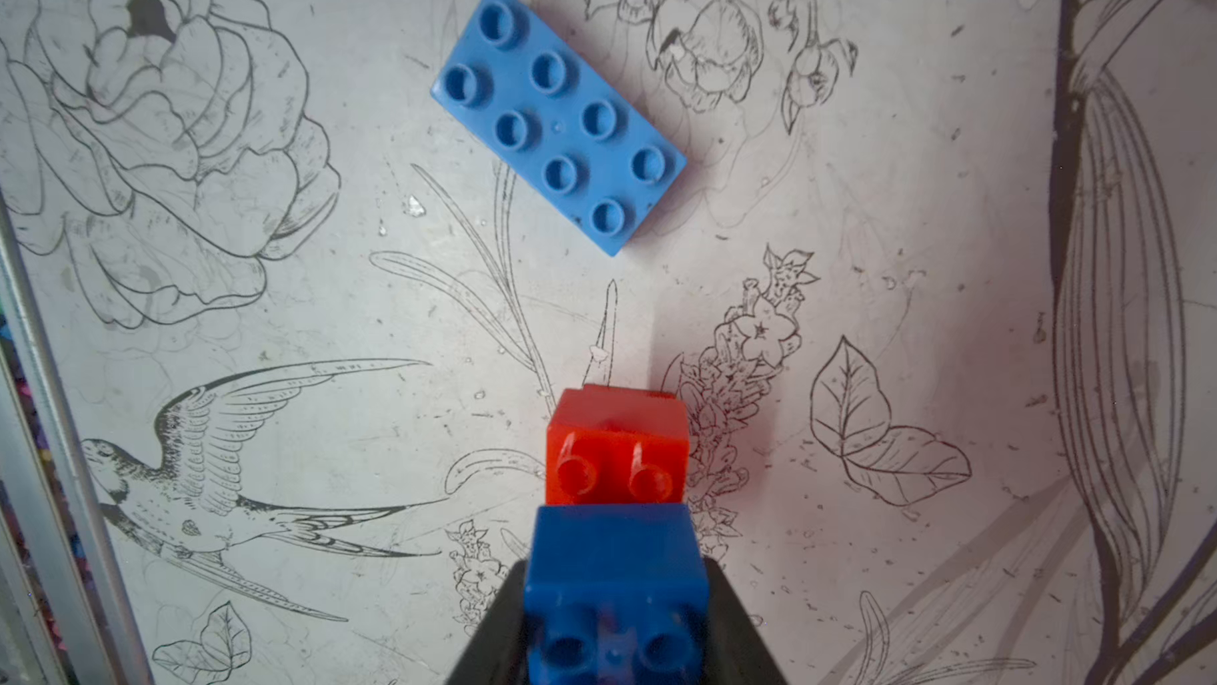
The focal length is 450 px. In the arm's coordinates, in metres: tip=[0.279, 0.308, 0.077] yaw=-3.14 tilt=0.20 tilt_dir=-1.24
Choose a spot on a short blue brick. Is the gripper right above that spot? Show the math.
Short blue brick: pixel (615, 562)
Going straight down, the gripper lands at: (616, 588)
Offset right in the image ≈ 0.000 m
Offset up in the image ≈ 0.015 m
Image right, in the arm's axes = (cos(yaw), sin(yaw)) = (cos(-3.14), sin(-3.14)) = (-1.000, -0.002)
Image up, in the arm's axes = (-sin(yaw), cos(yaw)) = (0.002, -1.000)
Move = offset right * image right + offset up * image up = 0.000 * (-1.000, -0.002) + 0.015 * (0.002, -1.000) = (0.000, -0.015) m
Target = tip + move = (0.279, 0.308) + (0.000, -0.015) = (0.279, 0.293) m
Distance to move = sqrt(0.000^2 + (-0.015)^2) = 0.015 m
Lined up (within 0.02 m)? 0.015 < 0.02, so yes
